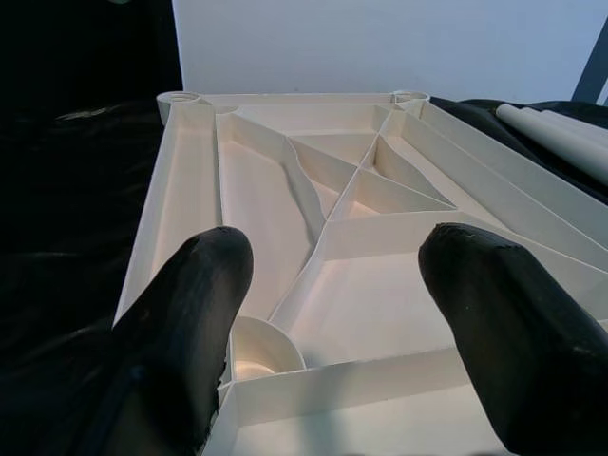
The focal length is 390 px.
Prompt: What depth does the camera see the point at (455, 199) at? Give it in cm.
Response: 30.4

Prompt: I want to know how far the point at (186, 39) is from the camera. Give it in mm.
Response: 539

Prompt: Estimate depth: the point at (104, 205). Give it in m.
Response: 0.299

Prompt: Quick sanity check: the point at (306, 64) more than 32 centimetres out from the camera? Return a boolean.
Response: True

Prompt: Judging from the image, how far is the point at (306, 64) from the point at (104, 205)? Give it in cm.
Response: 39.5

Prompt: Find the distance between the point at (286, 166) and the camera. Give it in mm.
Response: 333

